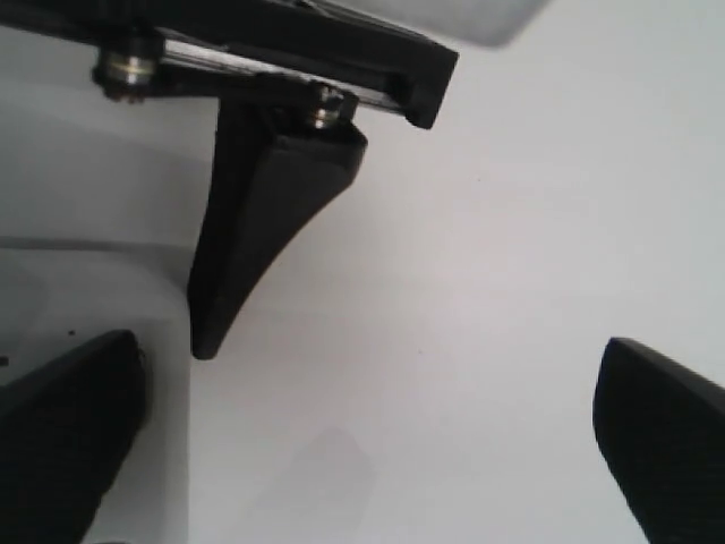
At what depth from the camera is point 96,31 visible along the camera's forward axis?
76mm

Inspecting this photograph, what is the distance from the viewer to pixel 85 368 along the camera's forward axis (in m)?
0.10

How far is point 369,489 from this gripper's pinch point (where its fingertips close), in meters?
0.04

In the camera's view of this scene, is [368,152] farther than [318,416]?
Yes

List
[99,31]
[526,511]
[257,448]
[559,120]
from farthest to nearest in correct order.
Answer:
[559,120]
[526,511]
[257,448]
[99,31]

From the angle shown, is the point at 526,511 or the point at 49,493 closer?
the point at 49,493

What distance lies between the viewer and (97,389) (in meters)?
0.10

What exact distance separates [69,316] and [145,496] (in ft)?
0.13

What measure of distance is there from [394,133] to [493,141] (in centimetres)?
3.9

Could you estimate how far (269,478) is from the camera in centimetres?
14.3

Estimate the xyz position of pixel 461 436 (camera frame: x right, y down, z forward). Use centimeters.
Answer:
(3.0, 5.5, 16.5)

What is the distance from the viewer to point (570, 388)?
7.21 inches

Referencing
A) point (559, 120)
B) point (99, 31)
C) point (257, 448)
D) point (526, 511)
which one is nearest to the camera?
point (99, 31)

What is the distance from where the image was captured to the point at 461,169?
193 millimetres

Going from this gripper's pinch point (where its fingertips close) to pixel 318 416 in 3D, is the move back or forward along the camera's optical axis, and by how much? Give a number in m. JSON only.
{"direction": "forward", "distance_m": 0.032}

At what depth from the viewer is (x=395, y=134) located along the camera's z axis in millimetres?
187

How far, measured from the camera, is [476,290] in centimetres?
18.1

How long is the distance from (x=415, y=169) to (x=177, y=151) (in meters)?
0.08

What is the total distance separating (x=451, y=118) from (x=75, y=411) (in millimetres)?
149

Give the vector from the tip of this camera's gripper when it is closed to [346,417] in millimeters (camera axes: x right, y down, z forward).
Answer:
(-6, 13, 34)

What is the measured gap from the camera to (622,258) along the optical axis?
8.16 inches

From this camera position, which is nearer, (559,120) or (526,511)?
(526,511)

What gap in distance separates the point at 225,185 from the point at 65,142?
6.6cm

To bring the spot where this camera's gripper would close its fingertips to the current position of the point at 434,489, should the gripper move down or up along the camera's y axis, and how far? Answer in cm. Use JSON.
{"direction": "down", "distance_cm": 3.4}

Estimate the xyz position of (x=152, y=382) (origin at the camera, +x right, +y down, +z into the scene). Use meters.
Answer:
(-0.044, 0.028, 0.118)

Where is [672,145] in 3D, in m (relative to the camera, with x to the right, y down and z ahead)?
(0.130, -0.043, 0.235)

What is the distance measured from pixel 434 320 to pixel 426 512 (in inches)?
2.12
